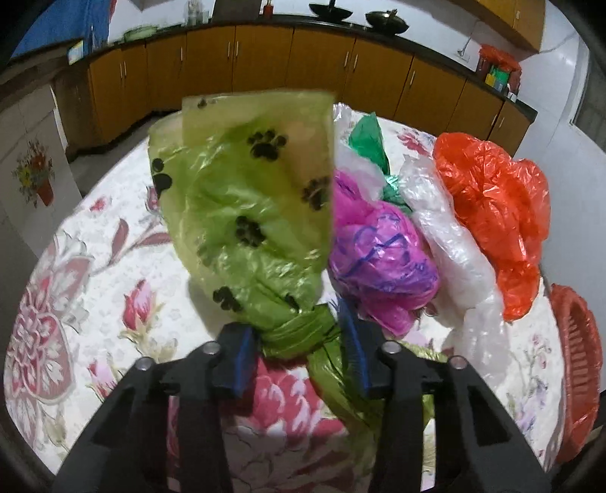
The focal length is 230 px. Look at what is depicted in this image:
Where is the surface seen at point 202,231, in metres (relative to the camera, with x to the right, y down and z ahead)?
(-0.039, -0.006, 0.084)

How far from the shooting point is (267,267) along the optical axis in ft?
0.314

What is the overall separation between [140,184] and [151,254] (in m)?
0.095

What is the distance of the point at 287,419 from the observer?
0.293 ft

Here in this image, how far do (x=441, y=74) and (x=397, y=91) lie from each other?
1.172 ft

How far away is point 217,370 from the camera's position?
0.226 feet

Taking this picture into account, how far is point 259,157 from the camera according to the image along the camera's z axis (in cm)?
8.7

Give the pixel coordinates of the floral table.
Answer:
(95,311)

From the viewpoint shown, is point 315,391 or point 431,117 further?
point 431,117

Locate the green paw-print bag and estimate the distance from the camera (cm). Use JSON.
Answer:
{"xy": [250, 212], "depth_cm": 9.2}

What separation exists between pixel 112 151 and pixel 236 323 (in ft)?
5.866

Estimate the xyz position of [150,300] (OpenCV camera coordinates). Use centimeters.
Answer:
(-9.2, 3.3, 11.7)

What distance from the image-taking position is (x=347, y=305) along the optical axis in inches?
4.23

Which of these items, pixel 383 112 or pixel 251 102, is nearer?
pixel 251 102

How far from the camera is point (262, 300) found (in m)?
0.092

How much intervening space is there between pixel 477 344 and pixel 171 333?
164mm

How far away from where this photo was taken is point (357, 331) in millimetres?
88

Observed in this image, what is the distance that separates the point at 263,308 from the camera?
0.091 meters

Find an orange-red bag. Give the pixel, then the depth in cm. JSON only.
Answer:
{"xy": [496, 212], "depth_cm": 12.5}

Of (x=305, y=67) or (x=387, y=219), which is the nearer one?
(x=387, y=219)

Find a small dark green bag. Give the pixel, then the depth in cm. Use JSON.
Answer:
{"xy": [369, 145], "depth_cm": 17.7}

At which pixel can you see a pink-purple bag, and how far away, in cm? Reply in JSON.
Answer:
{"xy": [383, 261], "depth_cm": 11.1}
